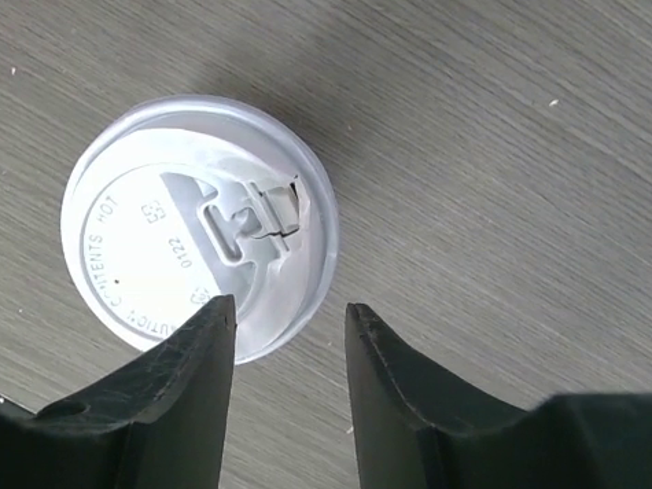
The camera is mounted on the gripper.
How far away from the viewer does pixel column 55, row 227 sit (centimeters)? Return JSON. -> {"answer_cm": 26.8}
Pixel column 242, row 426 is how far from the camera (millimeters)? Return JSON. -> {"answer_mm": 300}
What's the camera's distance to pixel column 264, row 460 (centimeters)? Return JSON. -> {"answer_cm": 30.7}
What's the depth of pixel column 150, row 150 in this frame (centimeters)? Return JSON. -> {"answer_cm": 15.2}
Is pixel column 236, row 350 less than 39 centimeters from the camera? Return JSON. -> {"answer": true}
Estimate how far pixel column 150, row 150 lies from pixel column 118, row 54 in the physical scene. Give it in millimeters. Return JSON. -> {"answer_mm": 117}
